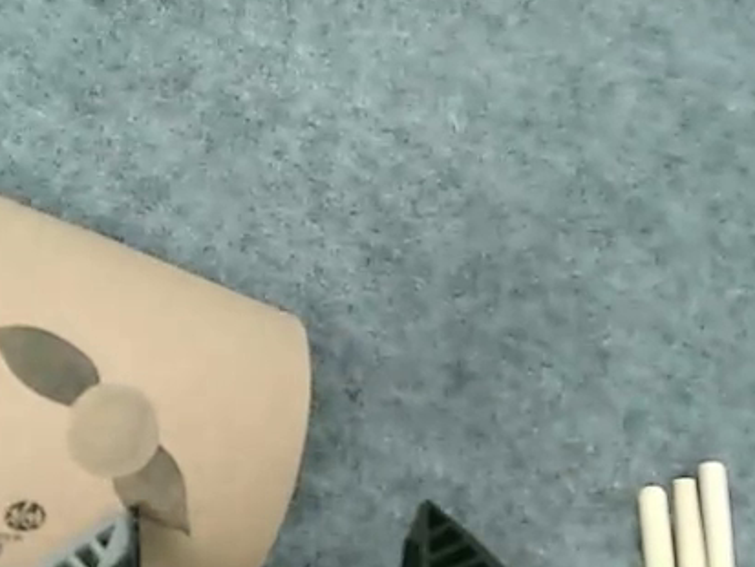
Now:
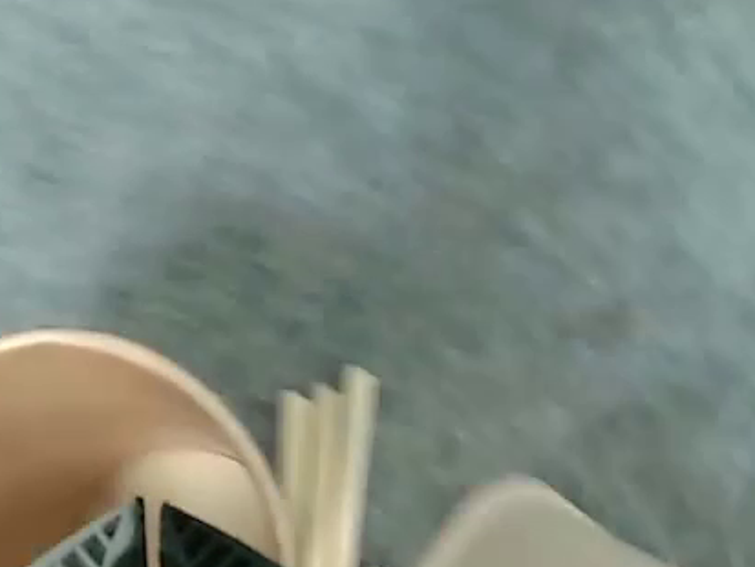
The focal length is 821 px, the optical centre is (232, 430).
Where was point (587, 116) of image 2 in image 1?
out of view
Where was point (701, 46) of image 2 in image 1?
out of view
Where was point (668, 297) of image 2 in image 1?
out of view
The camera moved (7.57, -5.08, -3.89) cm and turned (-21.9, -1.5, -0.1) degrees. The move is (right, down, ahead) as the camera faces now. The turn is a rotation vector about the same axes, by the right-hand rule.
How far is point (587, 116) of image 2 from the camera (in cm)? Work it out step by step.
Same point in image 1: out of view, so can't triangulate
Estimated depth ≈ 22.5 cm
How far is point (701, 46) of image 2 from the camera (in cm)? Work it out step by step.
Same point in image 1: out of view, so can't triangulate
Estimated depth ≈ 22.6 cm
